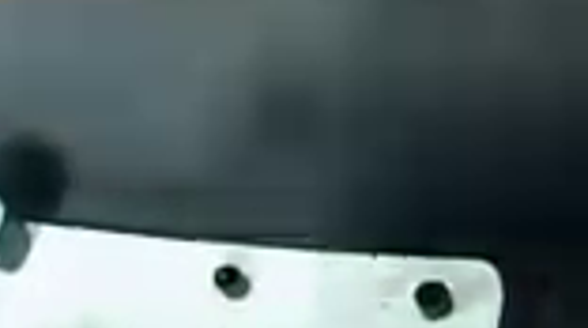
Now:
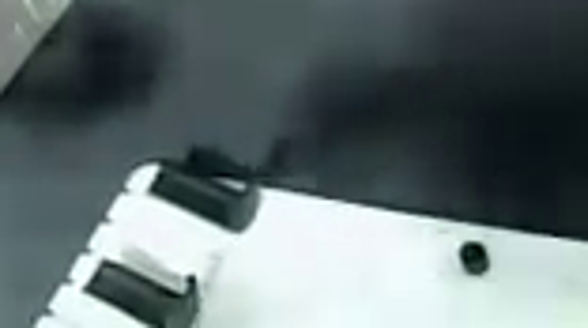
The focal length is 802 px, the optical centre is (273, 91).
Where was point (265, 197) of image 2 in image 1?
[38, 234]
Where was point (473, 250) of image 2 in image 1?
[227, 274]
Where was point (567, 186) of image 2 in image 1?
[337, 194]
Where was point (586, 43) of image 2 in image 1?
[362, 36]
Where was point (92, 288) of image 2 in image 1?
out of view
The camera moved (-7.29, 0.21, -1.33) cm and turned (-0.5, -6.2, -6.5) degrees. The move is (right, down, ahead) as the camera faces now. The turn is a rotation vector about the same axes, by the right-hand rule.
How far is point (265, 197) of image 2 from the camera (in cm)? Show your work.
In image 1: (38, 234)
Lens distortion: too large to triangulate
Estimated depth ≈ 38.9 cm
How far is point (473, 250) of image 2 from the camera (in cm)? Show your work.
In image 1: (227, 274)
Lens distortion: too large to triangulate
Estimated depth ≈ 31.4 cm
